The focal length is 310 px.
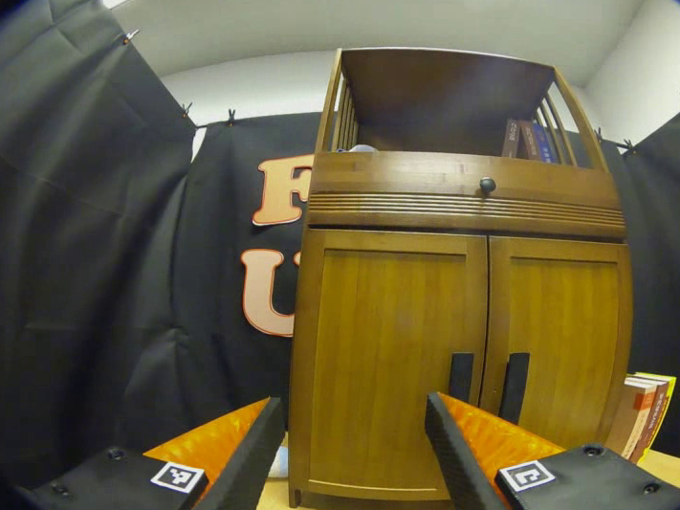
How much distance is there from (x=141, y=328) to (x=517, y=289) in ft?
3.529

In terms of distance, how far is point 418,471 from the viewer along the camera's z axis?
0.353 metres

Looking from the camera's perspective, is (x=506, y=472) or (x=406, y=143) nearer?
(x=506, y=472)

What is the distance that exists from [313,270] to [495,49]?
2.487m

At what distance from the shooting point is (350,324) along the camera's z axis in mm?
442

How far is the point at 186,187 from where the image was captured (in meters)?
1.161

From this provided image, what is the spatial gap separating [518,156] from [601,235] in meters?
0.362

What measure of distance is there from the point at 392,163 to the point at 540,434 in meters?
0.567

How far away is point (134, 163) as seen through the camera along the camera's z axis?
2.902 feet

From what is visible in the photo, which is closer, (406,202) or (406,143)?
(406,202)

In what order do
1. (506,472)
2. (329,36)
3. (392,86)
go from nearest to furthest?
1. (506,472)
2. (392,86)
3. (329,36)

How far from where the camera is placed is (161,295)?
0.960 meters

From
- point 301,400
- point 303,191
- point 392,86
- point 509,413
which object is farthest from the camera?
point 303,191

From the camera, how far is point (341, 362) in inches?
16.94

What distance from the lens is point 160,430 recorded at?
2.528ft

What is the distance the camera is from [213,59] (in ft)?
6.875

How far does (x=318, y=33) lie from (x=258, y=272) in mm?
2206

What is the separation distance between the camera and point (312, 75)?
6.198ft

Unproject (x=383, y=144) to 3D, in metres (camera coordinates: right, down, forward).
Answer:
(0.143, -0.418, 0.954)

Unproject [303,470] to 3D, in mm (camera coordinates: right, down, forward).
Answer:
(-68, 411, 393)

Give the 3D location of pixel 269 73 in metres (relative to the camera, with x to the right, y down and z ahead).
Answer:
(-0.565, -1.597, 1.937)

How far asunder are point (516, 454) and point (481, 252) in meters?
0.401
